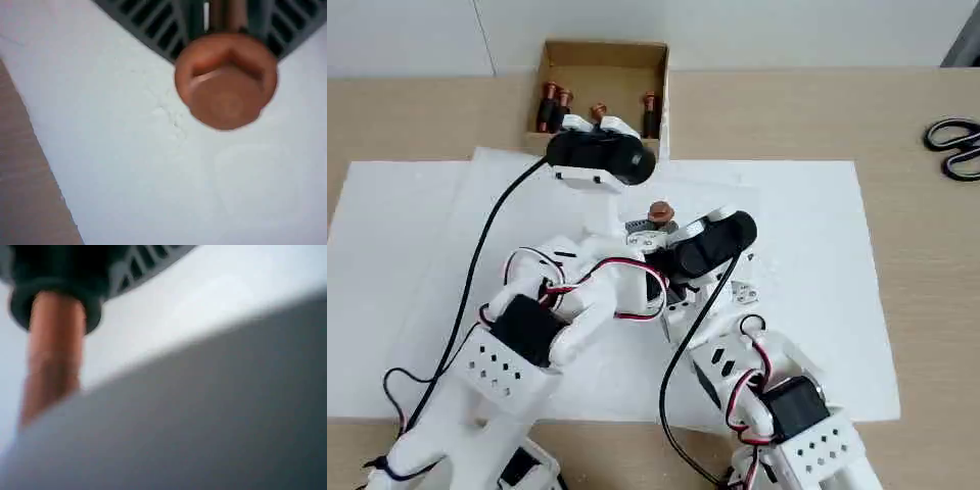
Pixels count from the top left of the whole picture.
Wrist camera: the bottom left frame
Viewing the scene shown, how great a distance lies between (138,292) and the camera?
0.293m

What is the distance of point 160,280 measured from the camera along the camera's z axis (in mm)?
296

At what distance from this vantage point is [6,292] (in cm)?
31.4

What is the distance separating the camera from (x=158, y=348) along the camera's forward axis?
257 mm

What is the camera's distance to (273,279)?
0.276m

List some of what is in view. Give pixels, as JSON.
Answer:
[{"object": "dark sleeve", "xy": [57, 273]}]

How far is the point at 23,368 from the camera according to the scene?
0.267 metres

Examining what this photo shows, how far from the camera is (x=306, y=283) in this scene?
27.1 centimetres

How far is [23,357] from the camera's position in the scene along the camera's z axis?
0.895 feet
